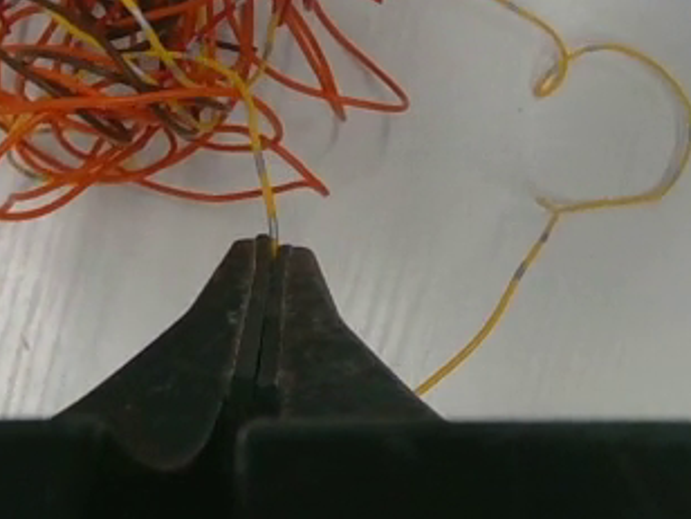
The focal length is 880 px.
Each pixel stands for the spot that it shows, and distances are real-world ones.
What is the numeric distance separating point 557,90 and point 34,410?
0.563 feet

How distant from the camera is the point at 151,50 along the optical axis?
207 mm

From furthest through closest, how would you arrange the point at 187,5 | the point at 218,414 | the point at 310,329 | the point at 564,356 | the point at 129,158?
the point at 564,356 > the point at 129,158 > the point at 187,5 > the point at 310,329 > the point at 218,414

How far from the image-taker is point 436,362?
258mm

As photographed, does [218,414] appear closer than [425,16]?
Yes

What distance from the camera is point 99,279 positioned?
23.6cm

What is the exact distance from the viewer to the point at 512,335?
10.32 inches

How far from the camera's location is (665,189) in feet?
0.87

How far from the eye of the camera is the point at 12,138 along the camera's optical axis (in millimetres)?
221

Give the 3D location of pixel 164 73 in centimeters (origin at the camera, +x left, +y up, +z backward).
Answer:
(4.5, 4.6, -21.3)

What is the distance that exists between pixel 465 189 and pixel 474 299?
0.03 metres

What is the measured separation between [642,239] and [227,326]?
19.3 centimetres

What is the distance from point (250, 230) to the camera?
0.796ft

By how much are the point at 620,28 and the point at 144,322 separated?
162 mm

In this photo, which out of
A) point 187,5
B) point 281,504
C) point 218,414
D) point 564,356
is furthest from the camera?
point 564,356

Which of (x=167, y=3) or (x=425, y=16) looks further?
(x=425, y=16)

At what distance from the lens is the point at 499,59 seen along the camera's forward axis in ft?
0.82

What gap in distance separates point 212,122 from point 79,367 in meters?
0.07

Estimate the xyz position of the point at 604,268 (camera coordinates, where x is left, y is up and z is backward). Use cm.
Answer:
(-7.7, -0.2, -26.6)

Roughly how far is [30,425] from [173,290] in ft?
0.68

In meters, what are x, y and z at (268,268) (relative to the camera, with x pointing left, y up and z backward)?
(0.011, -0.001, -0.128)

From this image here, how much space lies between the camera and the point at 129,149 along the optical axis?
8.98 inches

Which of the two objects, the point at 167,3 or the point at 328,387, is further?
the point at 167,3
